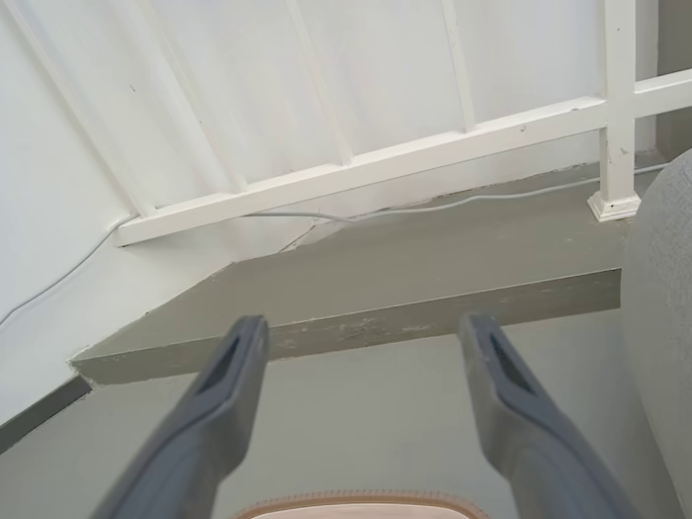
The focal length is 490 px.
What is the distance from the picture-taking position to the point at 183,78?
28.79 inches

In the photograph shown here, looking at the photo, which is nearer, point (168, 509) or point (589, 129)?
point (168, 509)

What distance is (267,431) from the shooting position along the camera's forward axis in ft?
2.290

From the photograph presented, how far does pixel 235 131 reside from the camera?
0.972 metres

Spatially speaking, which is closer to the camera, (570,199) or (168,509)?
(168,509)

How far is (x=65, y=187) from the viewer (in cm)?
82.7

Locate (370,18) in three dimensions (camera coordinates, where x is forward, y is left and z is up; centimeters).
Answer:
(86.7, -4.2, 41.8)

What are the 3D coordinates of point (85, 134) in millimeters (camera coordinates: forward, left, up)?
(821, 437, 208)

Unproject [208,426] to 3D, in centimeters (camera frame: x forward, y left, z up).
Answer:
(7.9, 2.3, -2.8)

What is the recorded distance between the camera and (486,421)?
88mm

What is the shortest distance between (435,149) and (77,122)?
582 mm

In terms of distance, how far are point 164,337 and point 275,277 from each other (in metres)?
0.230

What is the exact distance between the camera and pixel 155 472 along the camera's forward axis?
6.9 centimetres

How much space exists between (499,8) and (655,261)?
621 mm

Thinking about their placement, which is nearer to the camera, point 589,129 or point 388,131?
point 589,129

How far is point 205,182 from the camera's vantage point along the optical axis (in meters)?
0.967

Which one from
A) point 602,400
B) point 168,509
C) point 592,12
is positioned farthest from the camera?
point 592,12

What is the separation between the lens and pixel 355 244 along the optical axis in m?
0.935

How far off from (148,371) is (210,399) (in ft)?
2.955

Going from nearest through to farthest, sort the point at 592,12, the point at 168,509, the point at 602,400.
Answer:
the point at 168,509, the point at 602,400, the point at 592,12

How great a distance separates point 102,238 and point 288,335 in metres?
0.396

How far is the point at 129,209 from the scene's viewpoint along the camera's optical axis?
896 millimetres

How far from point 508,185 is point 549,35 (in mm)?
259
